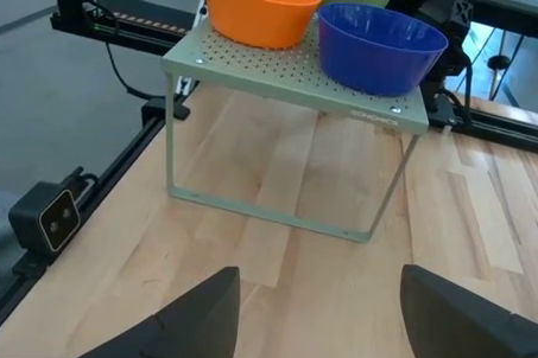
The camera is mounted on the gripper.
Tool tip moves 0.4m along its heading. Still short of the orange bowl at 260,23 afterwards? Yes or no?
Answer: no
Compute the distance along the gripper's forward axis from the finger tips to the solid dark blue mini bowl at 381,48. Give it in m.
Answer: Still 0.234m.
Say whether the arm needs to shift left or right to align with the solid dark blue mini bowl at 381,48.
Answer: Right!
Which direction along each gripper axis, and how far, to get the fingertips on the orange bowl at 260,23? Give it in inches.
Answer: The gripper should go 1.4in left, 3.9in up and 11.5in forward.
